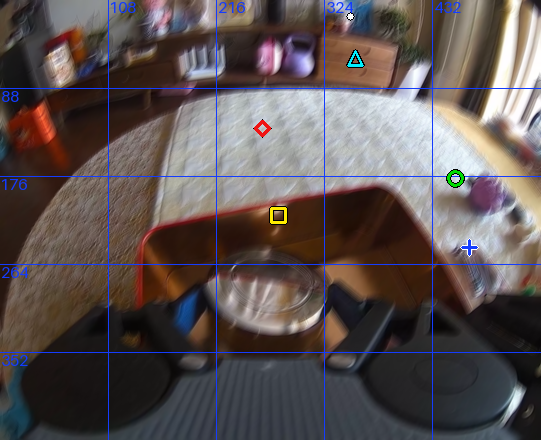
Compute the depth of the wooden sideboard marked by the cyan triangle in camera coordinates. 1.203 metres
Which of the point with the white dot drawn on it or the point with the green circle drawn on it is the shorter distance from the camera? the point with the green circle drawn on it
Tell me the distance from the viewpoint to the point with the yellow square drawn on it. 0.171 metres
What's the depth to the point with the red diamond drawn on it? 0.331 metres
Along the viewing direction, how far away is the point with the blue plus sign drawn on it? 0.213 metres
